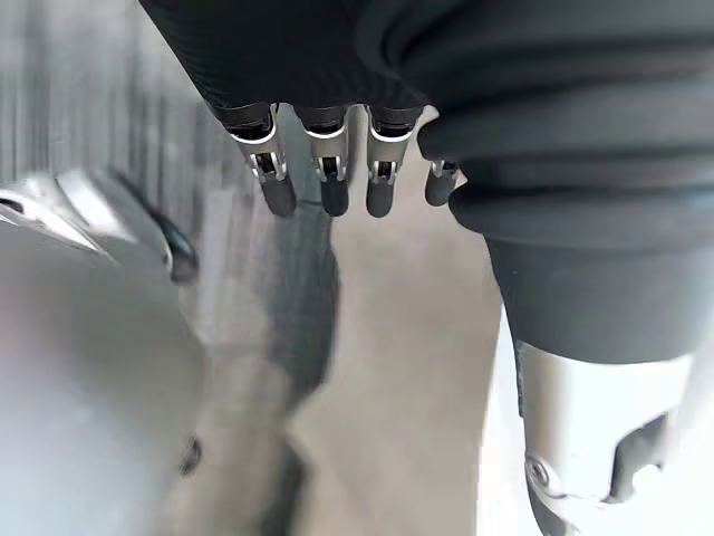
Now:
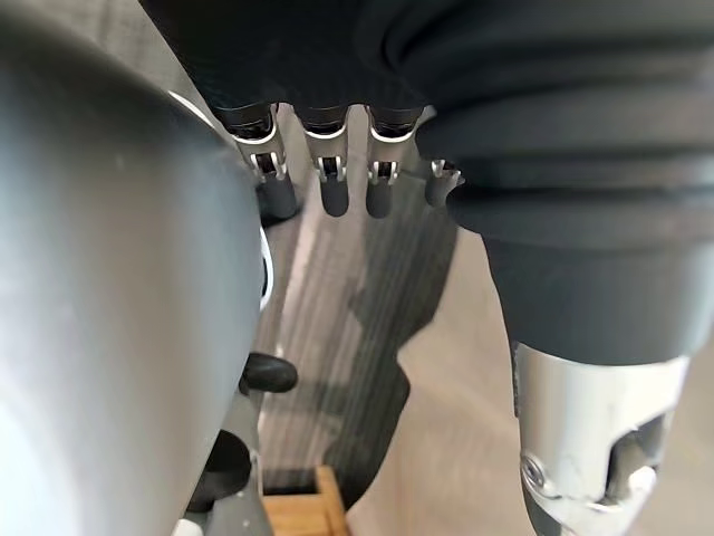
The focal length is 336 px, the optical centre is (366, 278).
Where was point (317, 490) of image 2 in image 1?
out of view
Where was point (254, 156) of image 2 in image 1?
on the gripper
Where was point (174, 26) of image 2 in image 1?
on the gripper
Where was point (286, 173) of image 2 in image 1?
on the gripper
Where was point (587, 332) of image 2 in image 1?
on the gripper
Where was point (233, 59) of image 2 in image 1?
on the gripper
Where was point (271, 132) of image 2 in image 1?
on the gripper
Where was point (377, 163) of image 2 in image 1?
on the gripper
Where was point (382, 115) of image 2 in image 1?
on the gripper
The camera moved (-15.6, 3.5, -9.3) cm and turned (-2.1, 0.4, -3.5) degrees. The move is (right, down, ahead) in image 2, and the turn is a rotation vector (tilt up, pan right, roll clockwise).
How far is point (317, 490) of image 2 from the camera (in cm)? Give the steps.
Match in image 1: out of view, so can't triangulate
Depth ≈ 83.2 cm
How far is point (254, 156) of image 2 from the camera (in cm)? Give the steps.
Match in image 1: it moves with the camera, so can't triangulate
Depth ≈ 13.4 cm
